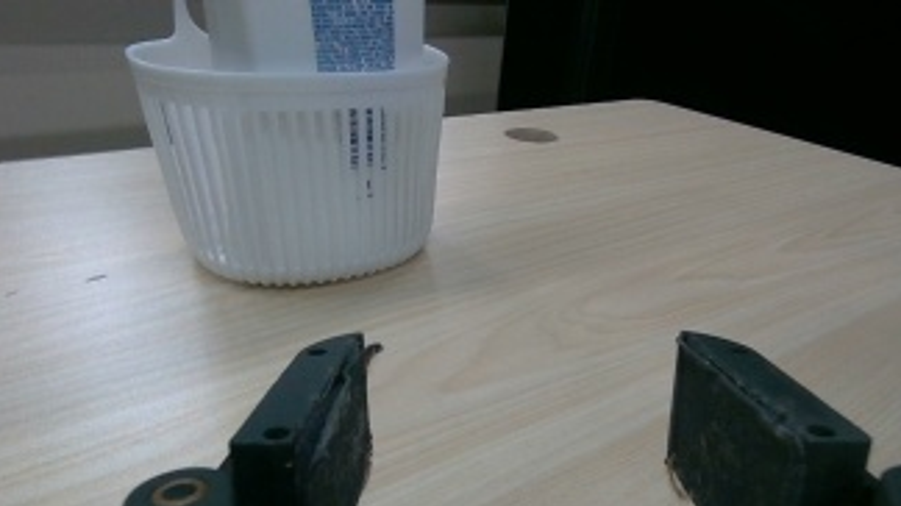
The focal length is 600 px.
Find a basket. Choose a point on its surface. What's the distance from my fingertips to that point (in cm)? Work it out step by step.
Where the fingertips would meet: pixel (530, 368), depth ≈ 11.2 cm
Basket: pixel (296, 154), depth ≈ 27.0 cm
Forward = object depth - fingertip depth = 27.0 - 11.2 = 15.8 cm
Right of the fingertips ≈ -9.0 cm
Down from the fingertips ≈ -8.7 cm
Total distance = √(forward² + right² + down²) = √(15.8² + (-9.0)² + (-8.7)²) = 20.2 cm
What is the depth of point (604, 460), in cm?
20.7
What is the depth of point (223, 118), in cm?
26.1
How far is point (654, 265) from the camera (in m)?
0.365
